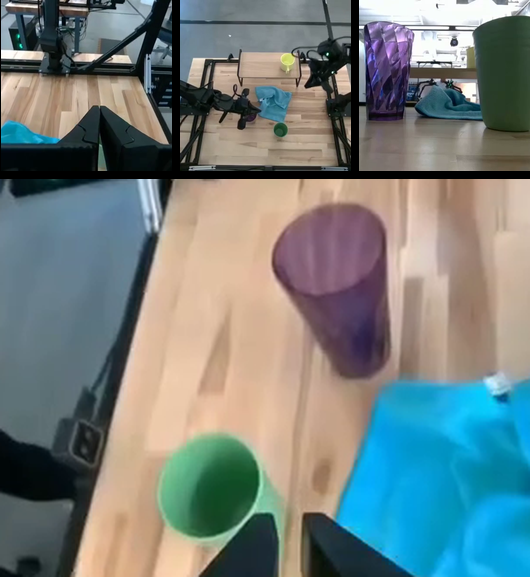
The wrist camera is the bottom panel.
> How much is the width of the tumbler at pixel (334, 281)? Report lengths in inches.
roughly 3.1 in
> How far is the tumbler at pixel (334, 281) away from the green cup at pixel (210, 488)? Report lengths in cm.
roughly 20.2 cm
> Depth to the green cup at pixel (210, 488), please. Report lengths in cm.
49.7 cm from the camera.
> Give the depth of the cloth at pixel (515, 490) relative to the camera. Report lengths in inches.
Roughly 17.9 in.
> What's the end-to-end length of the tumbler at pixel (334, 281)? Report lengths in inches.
It comes to about 5.7 in.
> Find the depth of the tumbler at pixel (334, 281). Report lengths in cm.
The camera is 44.0 cm from the tumbler at pixel (334, 281).
